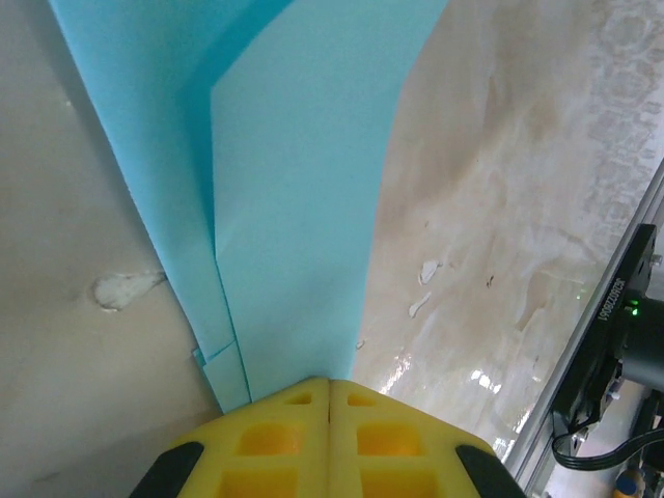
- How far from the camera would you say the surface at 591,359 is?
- 10.4 inches
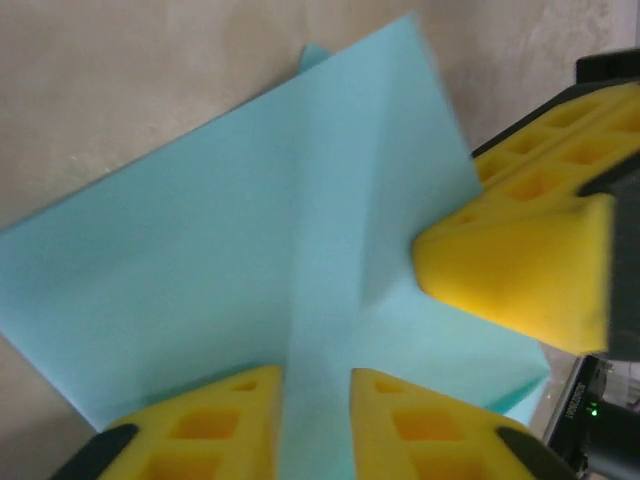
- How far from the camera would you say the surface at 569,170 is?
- 3.2 inches
